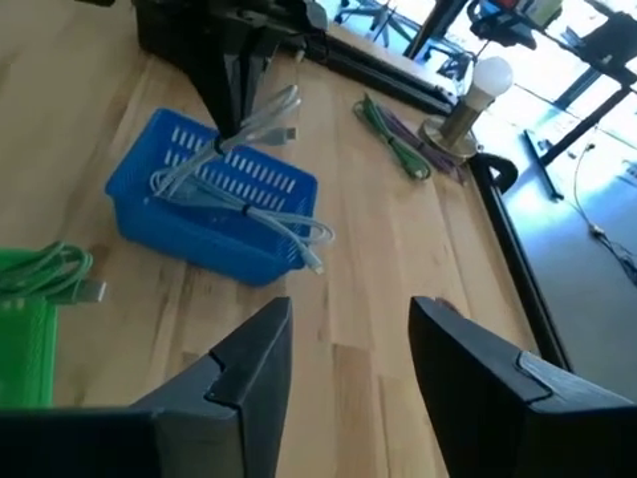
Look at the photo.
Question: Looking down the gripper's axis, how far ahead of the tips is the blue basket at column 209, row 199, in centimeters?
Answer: ~26.9 cm.

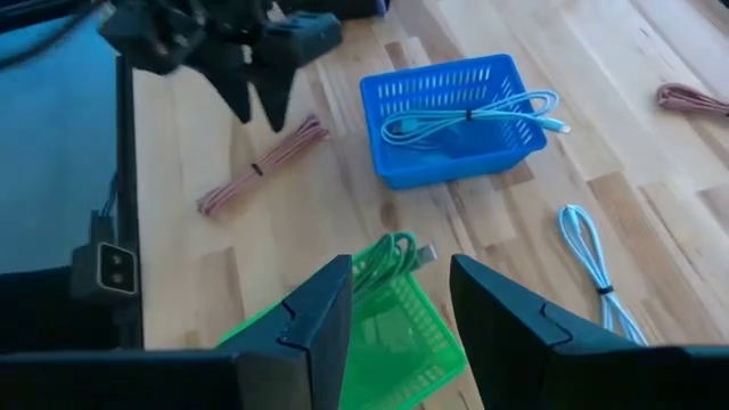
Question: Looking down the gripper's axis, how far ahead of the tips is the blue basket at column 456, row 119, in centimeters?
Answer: ~27.9 cm.

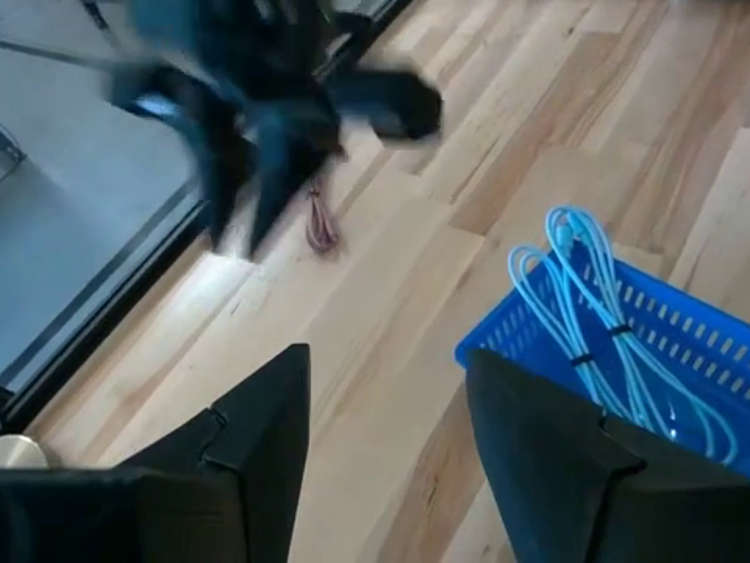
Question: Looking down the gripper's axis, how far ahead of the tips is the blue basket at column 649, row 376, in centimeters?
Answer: ~18.2 cm.

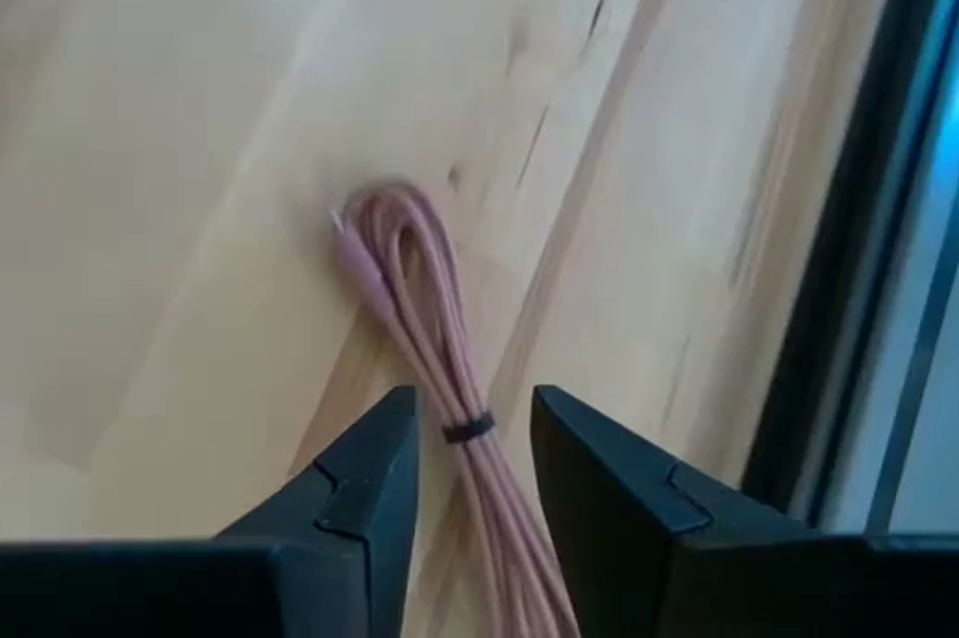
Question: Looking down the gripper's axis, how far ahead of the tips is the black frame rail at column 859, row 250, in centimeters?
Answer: ~10.4 cm.

